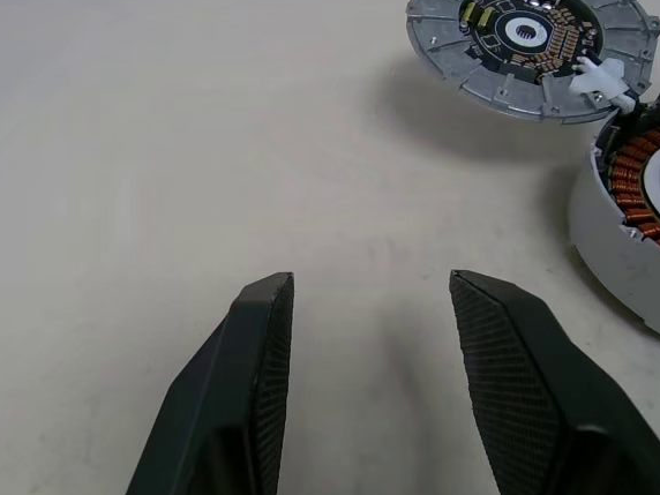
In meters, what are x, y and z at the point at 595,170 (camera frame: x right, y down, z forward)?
(0.076, -0.022, 0.131)

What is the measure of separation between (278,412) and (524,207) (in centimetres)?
11.5

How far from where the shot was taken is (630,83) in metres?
0.151

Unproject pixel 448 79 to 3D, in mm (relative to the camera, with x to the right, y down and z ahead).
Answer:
(39, -56, 152)

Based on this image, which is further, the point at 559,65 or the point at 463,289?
the point at 559,65

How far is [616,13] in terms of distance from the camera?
16.6 cm

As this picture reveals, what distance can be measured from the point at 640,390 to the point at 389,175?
0.104 m

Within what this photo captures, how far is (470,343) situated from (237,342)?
0.181 ft

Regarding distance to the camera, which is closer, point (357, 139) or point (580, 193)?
point (580, 193)

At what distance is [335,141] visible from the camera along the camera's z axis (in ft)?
0.618

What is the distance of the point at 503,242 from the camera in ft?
0.493

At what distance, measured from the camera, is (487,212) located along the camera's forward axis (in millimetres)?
160

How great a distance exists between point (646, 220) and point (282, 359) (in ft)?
0.350

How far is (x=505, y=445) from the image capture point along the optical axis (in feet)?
0.247

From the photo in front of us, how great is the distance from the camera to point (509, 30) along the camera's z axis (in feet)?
0.543

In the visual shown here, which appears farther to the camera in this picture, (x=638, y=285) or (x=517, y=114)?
(x=517, y=114)

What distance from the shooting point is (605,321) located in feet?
0.423
